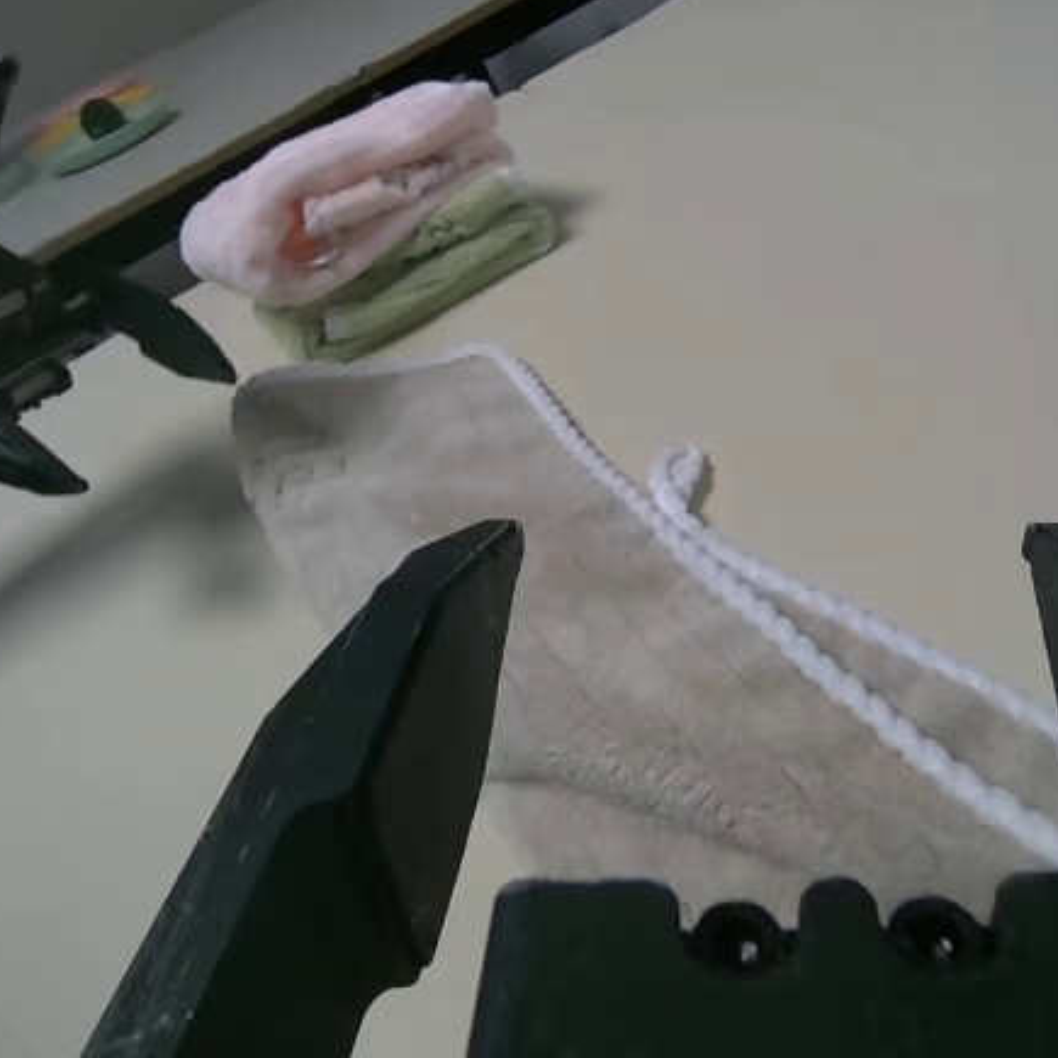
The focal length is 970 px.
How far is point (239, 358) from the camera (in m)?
0.585
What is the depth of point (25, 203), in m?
1.235
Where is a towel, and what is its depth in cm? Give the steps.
Position in the image: (633, 667)
Edges: (508, 846), (730, 544)
Span in pixels = sqrt((730 - 508)**2 + (846 - 544)**2) = 375 px
Physical span ~ 11.7 cm
Distance = focal length * physical span / span in pixels = 970 * 11.7 / 375 = 30.3 cm
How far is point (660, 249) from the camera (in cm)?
51.0
